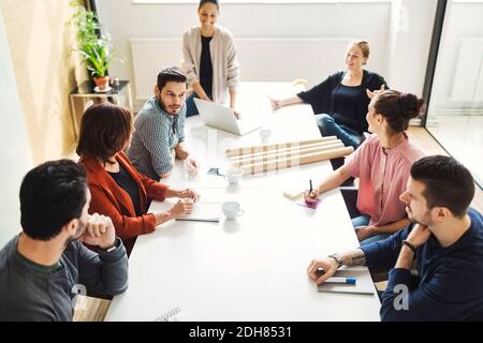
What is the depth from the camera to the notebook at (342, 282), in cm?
148.9
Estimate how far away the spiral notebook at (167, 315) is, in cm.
135.6
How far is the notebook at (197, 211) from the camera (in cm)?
189.9
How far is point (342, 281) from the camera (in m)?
1.502
